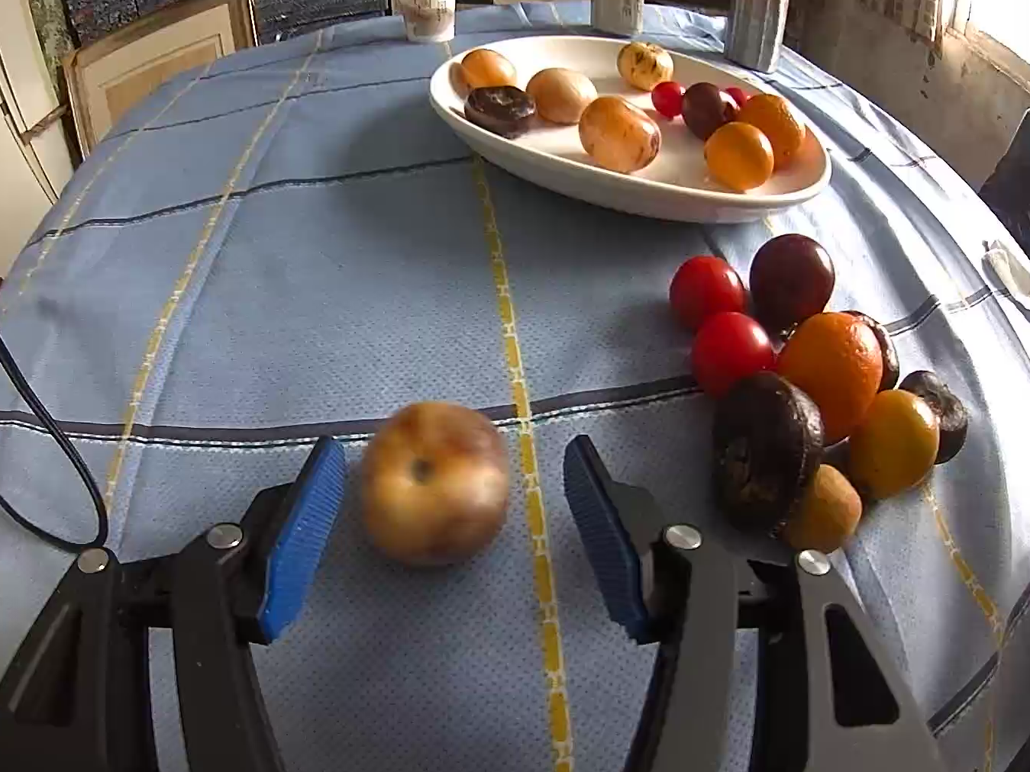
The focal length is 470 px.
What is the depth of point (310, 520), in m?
0.087
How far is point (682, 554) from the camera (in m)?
0.061
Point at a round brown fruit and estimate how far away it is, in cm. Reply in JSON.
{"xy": [436, 472], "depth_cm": 11.0}
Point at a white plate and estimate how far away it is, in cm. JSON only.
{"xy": [657, 186], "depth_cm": 16.8}
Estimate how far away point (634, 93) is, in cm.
30.8
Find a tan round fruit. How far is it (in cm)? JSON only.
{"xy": [563, 93], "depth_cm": 25.3}
